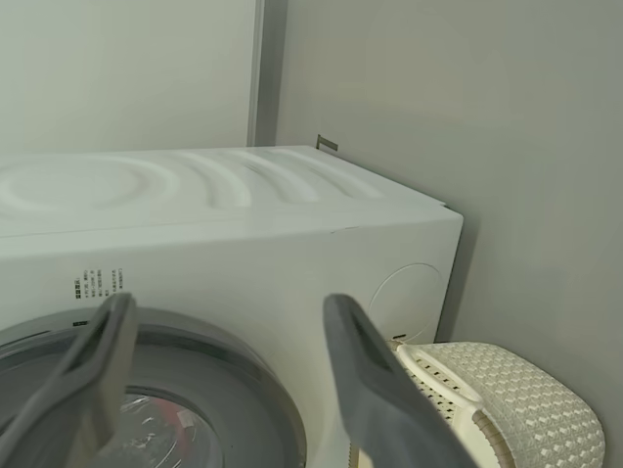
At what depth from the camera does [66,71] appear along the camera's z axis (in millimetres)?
795

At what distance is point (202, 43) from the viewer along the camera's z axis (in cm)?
88.3

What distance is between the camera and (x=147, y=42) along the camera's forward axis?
840 mm

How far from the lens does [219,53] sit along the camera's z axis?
903mm
